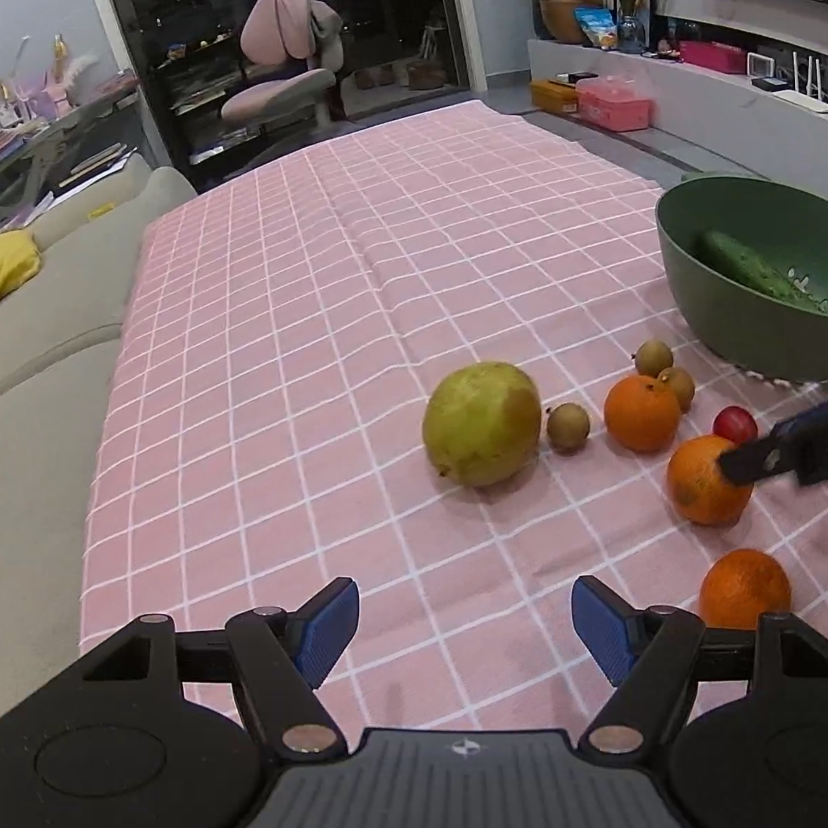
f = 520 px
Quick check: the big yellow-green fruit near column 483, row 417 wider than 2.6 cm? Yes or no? yes
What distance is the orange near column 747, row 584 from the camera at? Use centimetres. ~19.9 cm
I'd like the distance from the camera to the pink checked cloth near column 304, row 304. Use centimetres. ~45.4 cm
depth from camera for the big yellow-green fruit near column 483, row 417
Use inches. ~10.2 in
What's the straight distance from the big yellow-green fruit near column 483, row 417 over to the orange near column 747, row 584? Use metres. ~0.149 m
